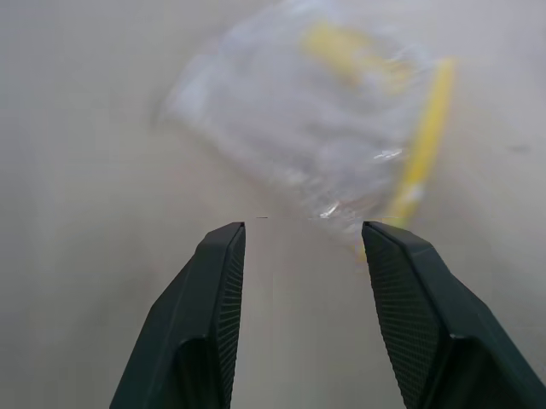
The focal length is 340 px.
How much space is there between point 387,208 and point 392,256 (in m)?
0.10

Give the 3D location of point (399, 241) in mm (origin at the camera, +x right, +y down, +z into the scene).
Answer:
(29, 8, 78)

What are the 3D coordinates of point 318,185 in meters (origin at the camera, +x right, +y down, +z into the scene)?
(0.023, -0.011, 0.172)

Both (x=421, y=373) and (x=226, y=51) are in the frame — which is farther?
(x=226, y=51)

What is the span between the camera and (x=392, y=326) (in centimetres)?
8.0

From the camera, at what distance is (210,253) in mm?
75

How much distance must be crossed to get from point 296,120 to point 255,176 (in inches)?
1.99

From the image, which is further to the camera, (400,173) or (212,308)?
(400,173)

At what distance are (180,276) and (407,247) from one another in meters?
0.05

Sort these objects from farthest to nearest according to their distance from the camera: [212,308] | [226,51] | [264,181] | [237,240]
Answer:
[226,51]
[264,181]
[237,240]
[212,308]

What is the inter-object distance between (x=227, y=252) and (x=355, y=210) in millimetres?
108

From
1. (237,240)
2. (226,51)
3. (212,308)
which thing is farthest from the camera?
(226,51)

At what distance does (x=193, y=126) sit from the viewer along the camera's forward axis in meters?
0.17

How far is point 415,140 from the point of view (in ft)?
0.69

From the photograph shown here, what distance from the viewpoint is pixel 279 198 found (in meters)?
0.16

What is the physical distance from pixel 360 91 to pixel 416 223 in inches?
3.83

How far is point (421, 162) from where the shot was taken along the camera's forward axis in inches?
7.89

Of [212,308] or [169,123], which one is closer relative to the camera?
[212,308]

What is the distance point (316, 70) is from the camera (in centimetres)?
21.9

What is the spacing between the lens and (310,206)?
0.527ft

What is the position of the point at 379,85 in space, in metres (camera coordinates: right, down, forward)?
(0.072, -0.083, 0.227)

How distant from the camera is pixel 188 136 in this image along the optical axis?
0.548 feet

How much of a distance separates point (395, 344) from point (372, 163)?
0.13 meters
